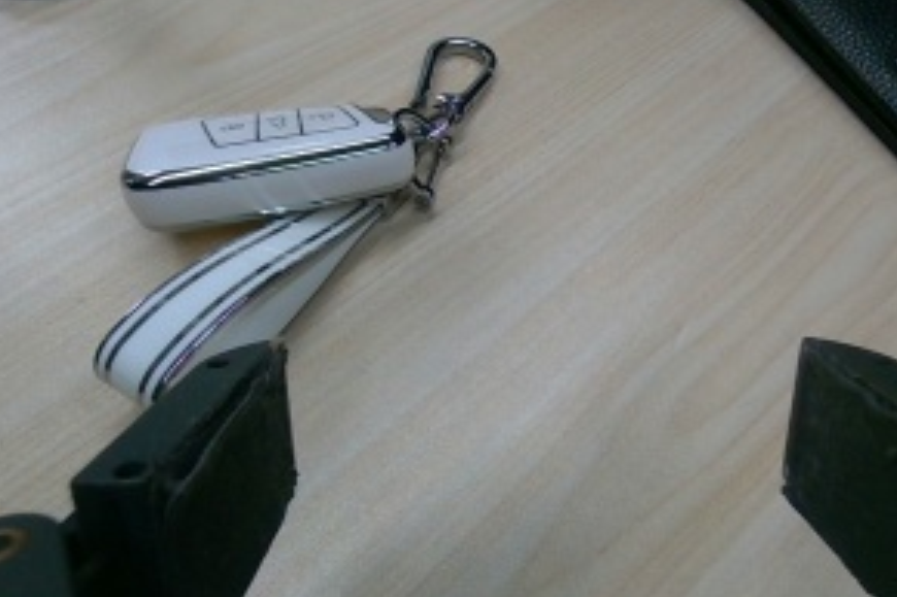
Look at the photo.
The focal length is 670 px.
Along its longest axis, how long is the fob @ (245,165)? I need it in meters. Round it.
about 0.06 m
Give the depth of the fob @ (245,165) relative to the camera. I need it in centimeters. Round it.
about 15 cm
